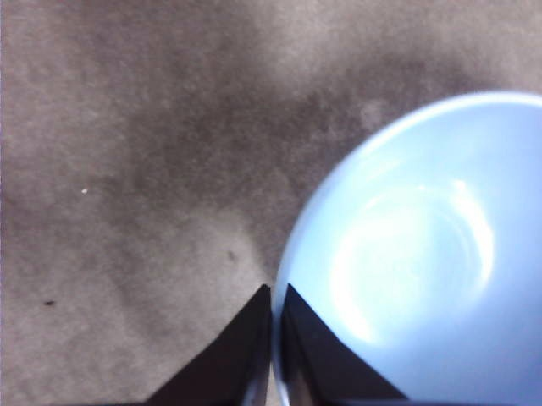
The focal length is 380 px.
### How far apart, point to point, are the surface at (364, 206) and the surface at (183, 141) in m? Number only.
0.077

### What distance is there between the bowl at (423, 254) and the surface at (76, 345) in m? Number only.
0.147

### If I'm looking through this camera, how far away is the bowl at (423, 254) in m? Number only.
0.157

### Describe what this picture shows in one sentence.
A light blue bowl sits on a mottled grey-brown surface, with part of a dark gripper visible at the bottom edge.

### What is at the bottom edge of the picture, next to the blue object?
Dark gripper fingers

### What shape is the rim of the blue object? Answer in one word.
Round

### Depth of the surface at (129, 365) from the viewer in m? Number only.
0.161

